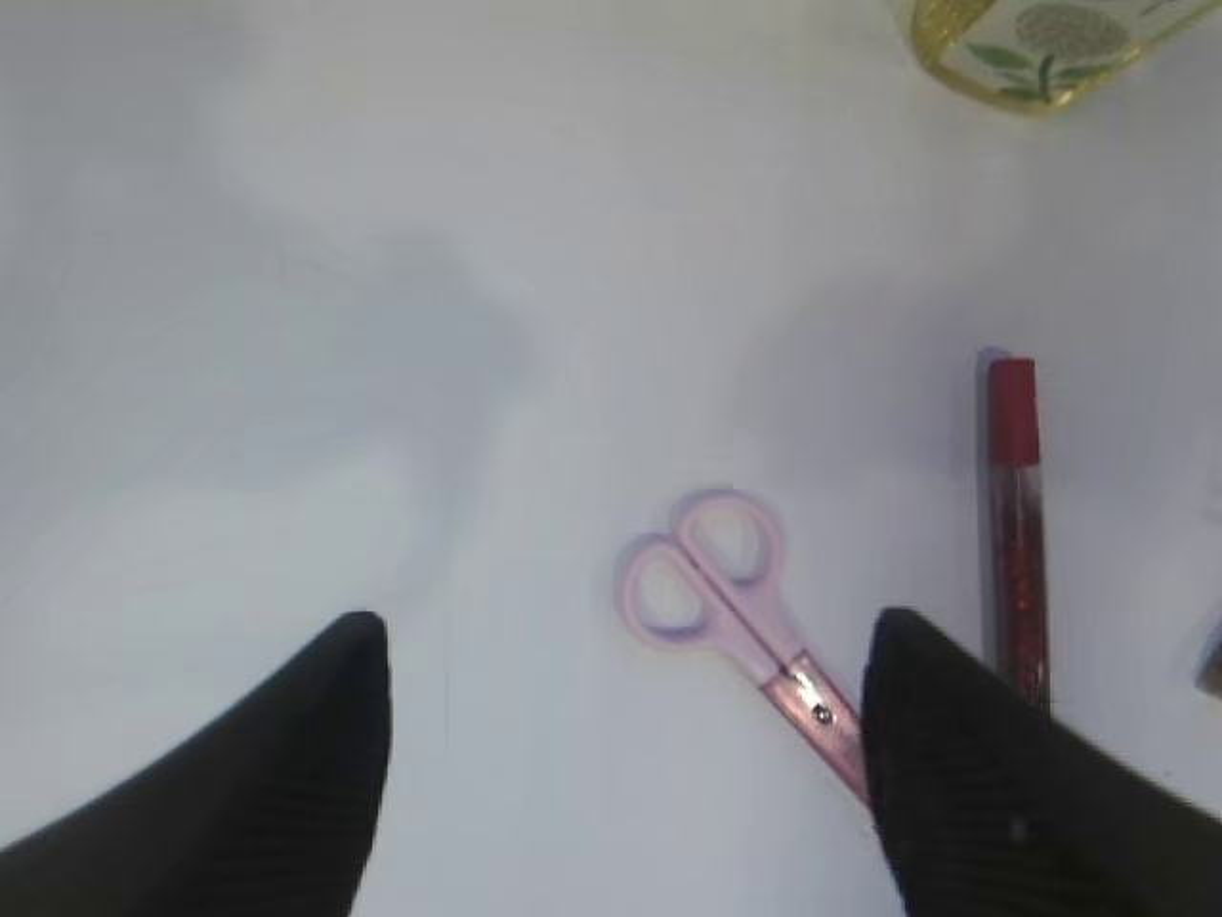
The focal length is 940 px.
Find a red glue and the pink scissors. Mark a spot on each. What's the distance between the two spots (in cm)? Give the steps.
Red glue: pixel (1012, 535), depth ≈ 28.0 cm
Pink scissors: pixel (737, 612), depth ≈ 27.8 cm
Offset across the image ≈ 8.5 cm
Depth offset = 28.0 − 27.8 = 0.2 cm
Total distance = √(offset across the image² + depth offset²) = √(8.5² + 0.2²) = 8.5 cm
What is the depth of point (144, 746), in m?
0.26
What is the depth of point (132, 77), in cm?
26.9
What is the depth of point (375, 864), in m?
0.26
